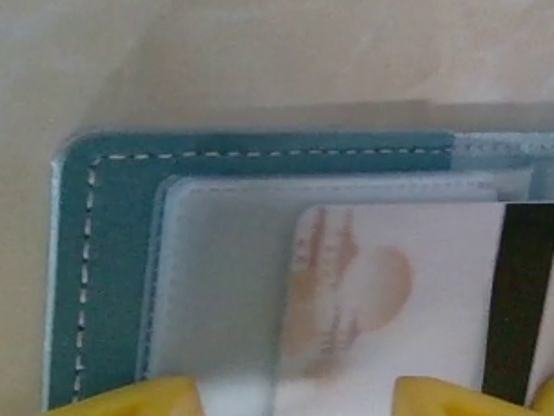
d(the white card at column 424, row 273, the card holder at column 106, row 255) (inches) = 1.8
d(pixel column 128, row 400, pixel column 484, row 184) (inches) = 2.3
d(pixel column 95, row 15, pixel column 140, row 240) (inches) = 1.1
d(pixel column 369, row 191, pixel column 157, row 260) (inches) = 1.2
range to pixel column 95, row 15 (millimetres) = 78
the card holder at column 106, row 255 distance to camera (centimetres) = 8.6
